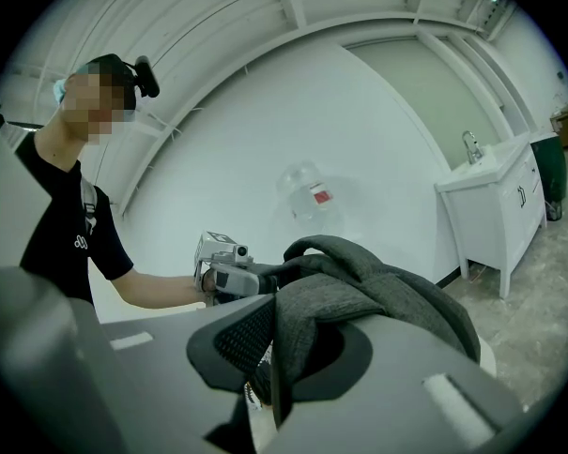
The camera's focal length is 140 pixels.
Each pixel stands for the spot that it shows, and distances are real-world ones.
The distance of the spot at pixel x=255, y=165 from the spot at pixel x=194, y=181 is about 722 mm.
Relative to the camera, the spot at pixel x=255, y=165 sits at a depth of 1090 mm.
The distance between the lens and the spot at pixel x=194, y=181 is 1292 mm.
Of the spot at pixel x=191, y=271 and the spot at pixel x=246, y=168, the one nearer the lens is the spot at pixel x=246, y=168.
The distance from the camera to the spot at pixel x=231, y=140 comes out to 1139 mm.
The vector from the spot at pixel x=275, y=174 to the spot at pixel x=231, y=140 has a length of 582 mm.
